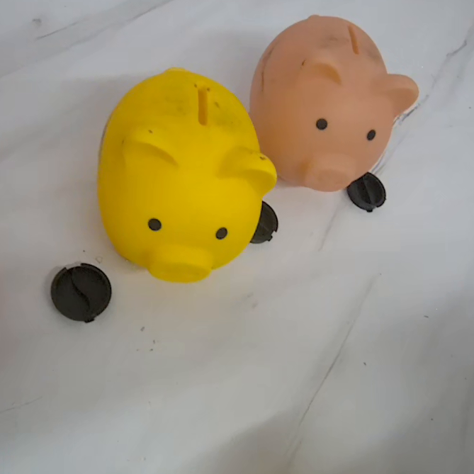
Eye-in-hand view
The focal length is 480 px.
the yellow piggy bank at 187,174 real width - 92 mm
